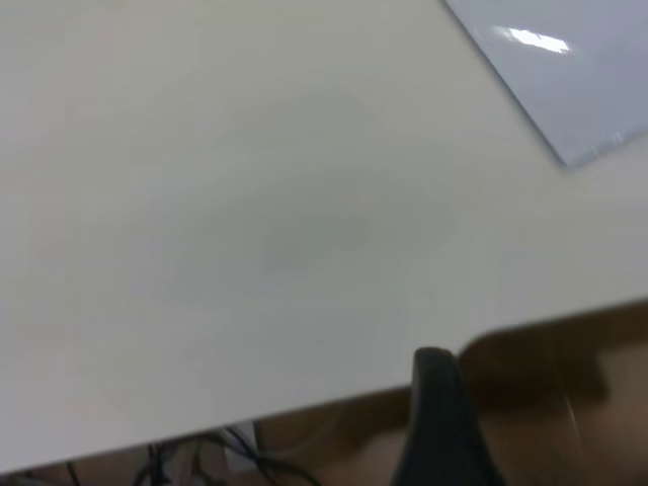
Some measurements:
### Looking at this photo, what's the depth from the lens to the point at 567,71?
0.524 metres

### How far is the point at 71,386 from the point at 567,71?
0.468 metres

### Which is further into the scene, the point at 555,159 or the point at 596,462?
the point at 596,462

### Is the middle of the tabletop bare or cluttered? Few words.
Bare

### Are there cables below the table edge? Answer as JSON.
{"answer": "yes"}

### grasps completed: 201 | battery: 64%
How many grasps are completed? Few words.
201 grasps

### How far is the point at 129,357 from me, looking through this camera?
0.469 metres

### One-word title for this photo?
Tabletop

